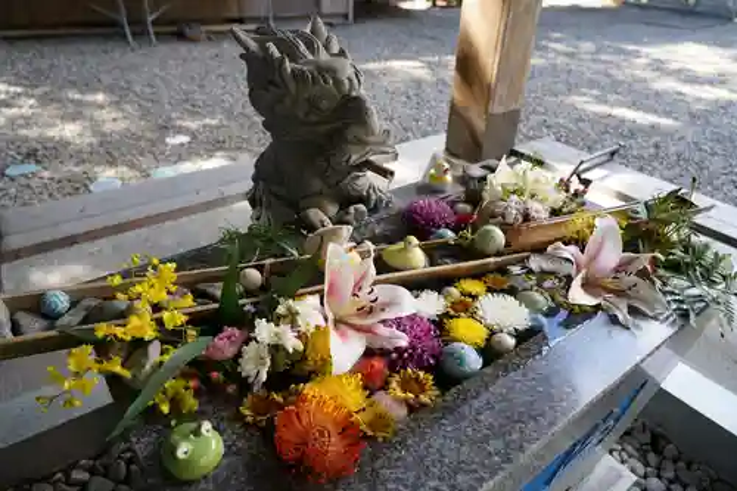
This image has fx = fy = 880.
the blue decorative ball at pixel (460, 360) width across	0.06m
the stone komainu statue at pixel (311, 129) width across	0.22m
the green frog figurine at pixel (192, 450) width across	0.07m
